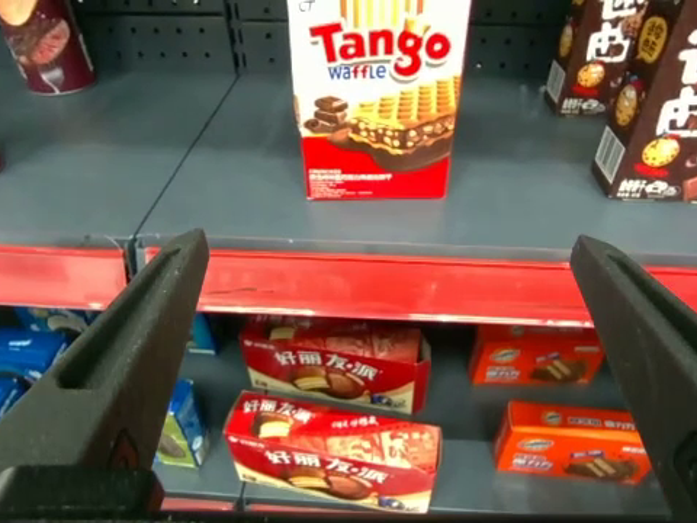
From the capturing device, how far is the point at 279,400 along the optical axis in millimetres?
525

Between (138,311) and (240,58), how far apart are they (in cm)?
45.7

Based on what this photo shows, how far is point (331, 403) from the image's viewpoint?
0.64 metres

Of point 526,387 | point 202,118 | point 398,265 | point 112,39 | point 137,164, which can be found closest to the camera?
point 398,265

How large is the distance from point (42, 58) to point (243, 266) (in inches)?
12.77

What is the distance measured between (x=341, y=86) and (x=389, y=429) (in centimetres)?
35.9

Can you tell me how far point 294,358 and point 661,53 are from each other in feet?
1.60

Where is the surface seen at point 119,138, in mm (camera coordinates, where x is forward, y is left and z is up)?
(385, 185, 99)

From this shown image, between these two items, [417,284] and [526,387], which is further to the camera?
[526,387]

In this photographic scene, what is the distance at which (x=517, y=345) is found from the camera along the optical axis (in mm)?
602

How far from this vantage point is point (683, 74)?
0.25m

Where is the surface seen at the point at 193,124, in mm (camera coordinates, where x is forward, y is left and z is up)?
(404, 132, 117)

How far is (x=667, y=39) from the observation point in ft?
0.80

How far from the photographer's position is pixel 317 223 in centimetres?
29.5

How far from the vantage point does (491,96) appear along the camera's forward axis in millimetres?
436

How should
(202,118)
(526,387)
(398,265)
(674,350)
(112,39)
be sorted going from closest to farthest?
(674,350)
(398,265)
(202,118)
(112,39)
(526,387)

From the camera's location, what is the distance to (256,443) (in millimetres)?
501

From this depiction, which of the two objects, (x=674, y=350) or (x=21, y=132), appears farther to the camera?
(x=21, y=132)

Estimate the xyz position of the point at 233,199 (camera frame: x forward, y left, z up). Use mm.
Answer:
(317, 77, 41)

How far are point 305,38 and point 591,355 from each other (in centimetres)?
54.2

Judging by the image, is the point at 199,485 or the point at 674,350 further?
the point at 199,485

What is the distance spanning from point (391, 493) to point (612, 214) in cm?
36.9

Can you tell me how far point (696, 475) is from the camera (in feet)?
0.25
